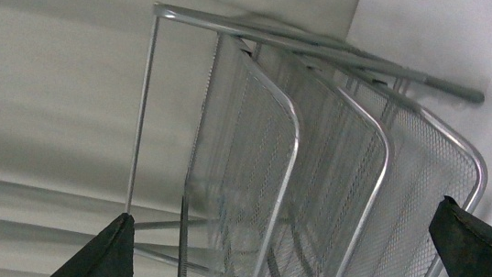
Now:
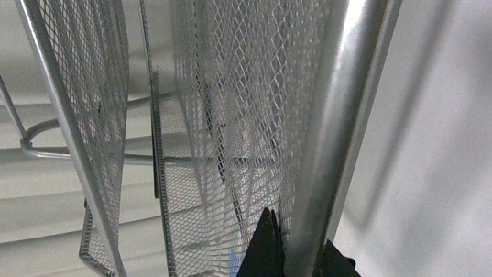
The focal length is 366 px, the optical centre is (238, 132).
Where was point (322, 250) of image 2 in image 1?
on the gripper
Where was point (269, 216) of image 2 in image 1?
on the gripper
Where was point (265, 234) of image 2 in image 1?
on the gripper
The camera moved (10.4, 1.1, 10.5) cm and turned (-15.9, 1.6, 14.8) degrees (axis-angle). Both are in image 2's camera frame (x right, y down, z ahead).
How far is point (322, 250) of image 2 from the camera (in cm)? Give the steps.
Same point in image 1: it moves with the camera, so can't triangulate
Depth by eye: about 7.2 cm
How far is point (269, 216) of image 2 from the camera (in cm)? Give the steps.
Same point in image 1: it moves with the camera, so can't triangulate
Depth by eye: about 9.0 cm
